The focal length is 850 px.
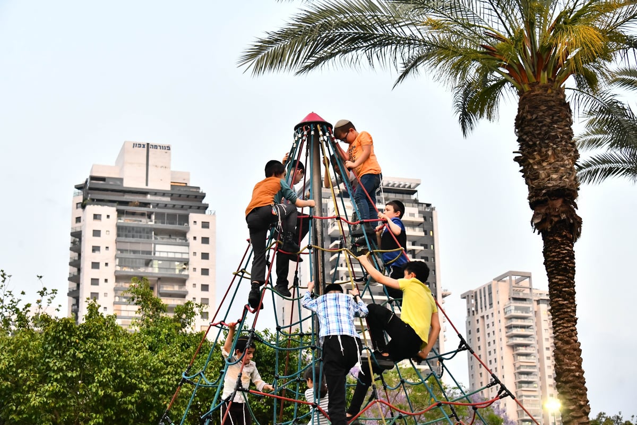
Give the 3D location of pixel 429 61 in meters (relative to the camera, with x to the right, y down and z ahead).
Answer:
(1.77, -2.40, 13.62)

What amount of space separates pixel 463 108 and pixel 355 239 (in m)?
6.91

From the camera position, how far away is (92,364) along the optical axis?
1756cm

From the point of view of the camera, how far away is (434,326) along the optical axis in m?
8.43

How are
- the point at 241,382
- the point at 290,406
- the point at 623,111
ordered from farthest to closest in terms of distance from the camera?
1. the point at 290,406
2. the point at 623,111
3. the point at 241,382

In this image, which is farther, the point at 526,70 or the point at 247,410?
the point at 526,70

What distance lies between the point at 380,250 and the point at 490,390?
218 feet

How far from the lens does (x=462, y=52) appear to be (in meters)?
12.7

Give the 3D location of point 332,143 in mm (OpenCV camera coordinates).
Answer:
(172, -841, 10453)

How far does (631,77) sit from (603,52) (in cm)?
567

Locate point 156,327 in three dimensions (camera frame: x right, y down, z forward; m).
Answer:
(-4.51, 3.21, 23.84)

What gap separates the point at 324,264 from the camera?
9.70 meters

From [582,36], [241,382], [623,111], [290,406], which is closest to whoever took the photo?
[241,382]

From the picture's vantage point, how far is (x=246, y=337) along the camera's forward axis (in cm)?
1016

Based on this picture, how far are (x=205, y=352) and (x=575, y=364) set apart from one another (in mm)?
11074

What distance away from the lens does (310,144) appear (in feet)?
33.6

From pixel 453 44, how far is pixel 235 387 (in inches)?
263

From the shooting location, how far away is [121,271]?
74.4 meters

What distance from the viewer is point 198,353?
67.9ft

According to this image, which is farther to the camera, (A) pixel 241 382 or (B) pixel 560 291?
(B) pixel 560 291

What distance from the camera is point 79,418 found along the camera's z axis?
56.3 feet

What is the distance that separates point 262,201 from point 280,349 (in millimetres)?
1667

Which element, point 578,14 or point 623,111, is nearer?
point 578,14
